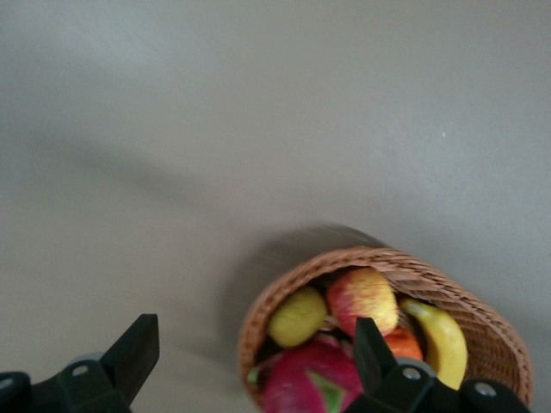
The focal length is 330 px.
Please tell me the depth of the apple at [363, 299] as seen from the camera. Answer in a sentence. I'd say 30.4 centimetres.
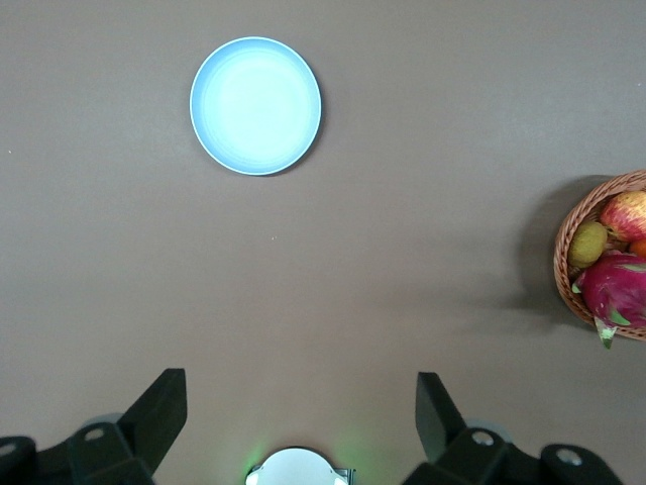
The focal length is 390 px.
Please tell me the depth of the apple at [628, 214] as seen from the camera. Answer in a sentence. I'd say 53.7 centimetres.
